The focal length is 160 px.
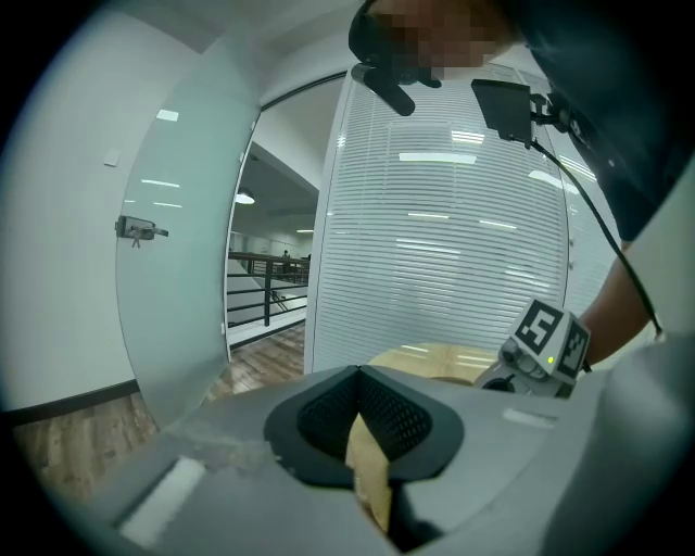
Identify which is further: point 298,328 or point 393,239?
point 298,328

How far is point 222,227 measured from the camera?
1011 millimetres

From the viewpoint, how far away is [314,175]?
218.2 cm

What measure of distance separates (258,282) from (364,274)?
5.712ft

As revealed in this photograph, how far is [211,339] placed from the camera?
945 millimetres

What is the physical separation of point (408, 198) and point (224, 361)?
175.9 cm

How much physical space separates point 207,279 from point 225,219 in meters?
0.476

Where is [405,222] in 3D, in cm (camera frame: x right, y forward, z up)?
(21.8, 62.2, 23.3)

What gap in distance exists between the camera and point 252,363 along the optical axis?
127.2 centimetres

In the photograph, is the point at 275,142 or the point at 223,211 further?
the point at 275,142

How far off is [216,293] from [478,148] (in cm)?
179.8

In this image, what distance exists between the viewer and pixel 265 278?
1.877 m

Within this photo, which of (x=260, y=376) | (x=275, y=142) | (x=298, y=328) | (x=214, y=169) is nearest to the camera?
(x=214, y=169)

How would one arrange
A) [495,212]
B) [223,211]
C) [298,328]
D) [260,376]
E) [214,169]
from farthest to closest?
[298,328] > [260,376] > [223,211] > [214,169] > [495,212]

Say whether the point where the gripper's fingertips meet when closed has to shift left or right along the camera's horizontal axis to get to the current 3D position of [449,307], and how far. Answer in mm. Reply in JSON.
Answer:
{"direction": "right", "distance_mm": 369}

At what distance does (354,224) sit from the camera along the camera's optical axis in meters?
0.692

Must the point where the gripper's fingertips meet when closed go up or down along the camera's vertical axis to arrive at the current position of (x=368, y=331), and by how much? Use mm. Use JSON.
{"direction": "down", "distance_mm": 170}

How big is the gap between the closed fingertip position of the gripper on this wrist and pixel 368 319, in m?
0.589

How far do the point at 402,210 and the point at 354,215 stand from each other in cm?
20.5

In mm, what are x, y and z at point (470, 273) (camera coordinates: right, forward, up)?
(453, 543, 26)

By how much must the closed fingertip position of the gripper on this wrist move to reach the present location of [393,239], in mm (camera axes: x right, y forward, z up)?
(163, 531, 217)

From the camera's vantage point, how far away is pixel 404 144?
603mm

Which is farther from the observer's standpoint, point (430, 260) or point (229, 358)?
point (229, 358)

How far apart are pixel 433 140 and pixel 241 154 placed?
1.393m

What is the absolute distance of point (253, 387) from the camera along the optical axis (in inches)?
38.97

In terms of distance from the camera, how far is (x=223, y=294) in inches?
44.66

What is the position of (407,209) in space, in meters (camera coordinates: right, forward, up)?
(0.229, 0.616, 0.288)
